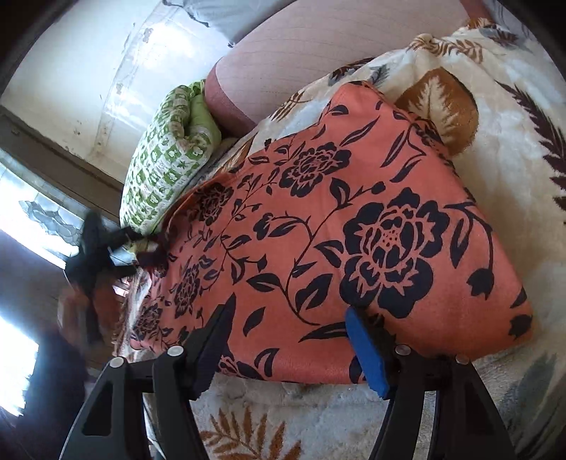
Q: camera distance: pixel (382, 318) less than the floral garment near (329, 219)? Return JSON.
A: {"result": true}
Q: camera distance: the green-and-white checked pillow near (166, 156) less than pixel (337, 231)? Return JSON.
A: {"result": false}
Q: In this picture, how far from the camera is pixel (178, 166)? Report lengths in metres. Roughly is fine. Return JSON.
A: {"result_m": 0.44}
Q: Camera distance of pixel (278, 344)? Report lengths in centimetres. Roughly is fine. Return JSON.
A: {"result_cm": 13}
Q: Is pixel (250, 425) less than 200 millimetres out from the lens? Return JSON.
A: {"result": true}
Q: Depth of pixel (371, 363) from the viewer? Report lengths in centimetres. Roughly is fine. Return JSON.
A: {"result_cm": 7}
